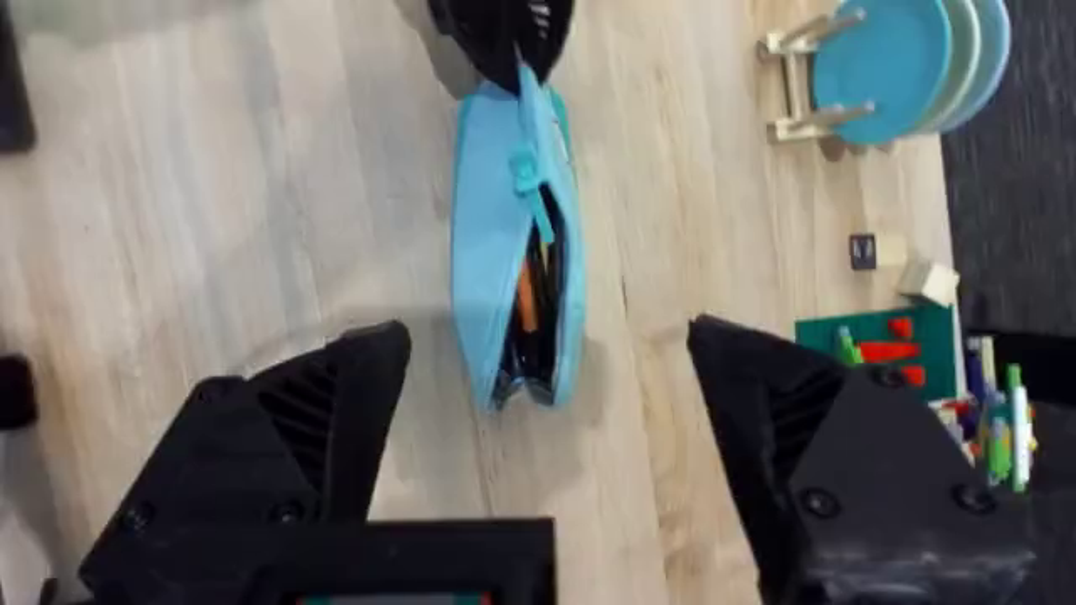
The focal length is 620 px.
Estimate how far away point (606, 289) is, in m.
0.482
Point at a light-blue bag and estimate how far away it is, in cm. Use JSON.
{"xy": [513, 145], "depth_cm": 38.2}
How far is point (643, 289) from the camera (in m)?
0.489
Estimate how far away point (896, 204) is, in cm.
54.0
